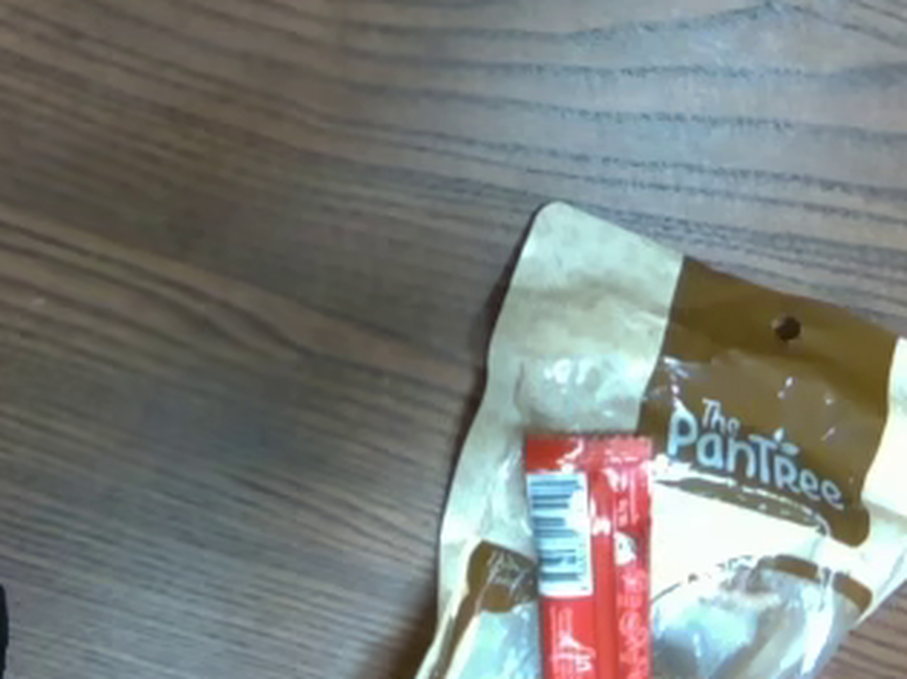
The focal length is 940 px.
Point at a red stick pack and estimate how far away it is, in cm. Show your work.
Pixel: (585, 470)
Edges: (542, 612), (649, 612)
Span in the image = 649 - 542 = 107 px
Physical span ≈ 2.8 cm
Depth = focal length · physical span / span in the image = 940 · 2.8 / 107 = 24.6 cm
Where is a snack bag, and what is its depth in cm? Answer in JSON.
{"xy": [816, 427], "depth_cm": 25.7}
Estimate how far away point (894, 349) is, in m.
0.271
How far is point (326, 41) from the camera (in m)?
0.252
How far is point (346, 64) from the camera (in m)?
0.254
